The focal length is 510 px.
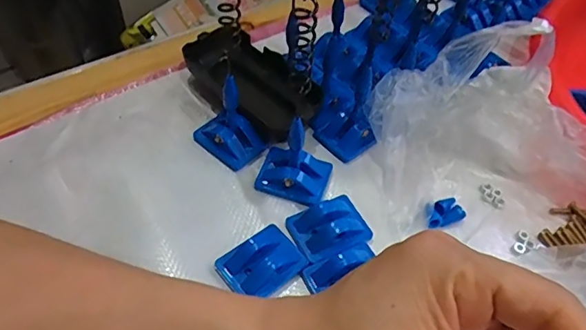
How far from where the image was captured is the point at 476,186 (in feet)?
1.111

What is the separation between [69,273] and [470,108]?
10.01 inches

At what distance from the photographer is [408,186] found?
32.6 cm

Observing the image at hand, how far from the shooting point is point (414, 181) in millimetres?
328

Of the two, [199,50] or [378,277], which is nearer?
[378,277]

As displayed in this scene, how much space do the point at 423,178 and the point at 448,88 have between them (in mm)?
59

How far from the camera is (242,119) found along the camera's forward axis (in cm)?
34.6

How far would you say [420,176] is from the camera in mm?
330

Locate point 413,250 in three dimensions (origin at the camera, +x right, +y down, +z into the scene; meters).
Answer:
(0.043, 0.031, 0.183)

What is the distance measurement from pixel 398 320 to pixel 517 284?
4.2 centimetres

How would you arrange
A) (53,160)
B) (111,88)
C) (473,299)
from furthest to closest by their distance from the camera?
(111,88) > (53,160) > (473,299)

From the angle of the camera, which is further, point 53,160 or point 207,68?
point 207,68

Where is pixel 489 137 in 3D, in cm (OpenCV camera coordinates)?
(13.1, -1.8, 34.0)

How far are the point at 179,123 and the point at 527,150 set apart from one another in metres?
0.236

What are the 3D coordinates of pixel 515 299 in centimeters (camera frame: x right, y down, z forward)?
(7.4, 4.5, 17.0)

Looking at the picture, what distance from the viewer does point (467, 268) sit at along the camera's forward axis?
0.569ft

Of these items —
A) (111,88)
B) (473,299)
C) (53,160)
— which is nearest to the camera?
(473,299)

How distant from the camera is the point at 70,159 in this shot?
334mm

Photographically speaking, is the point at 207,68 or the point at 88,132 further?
the point at 207,68

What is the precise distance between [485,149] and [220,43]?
209 mm

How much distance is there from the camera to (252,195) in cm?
32.8

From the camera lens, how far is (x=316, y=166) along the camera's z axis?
1.099 ft

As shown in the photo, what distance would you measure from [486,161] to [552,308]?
7.58 inches
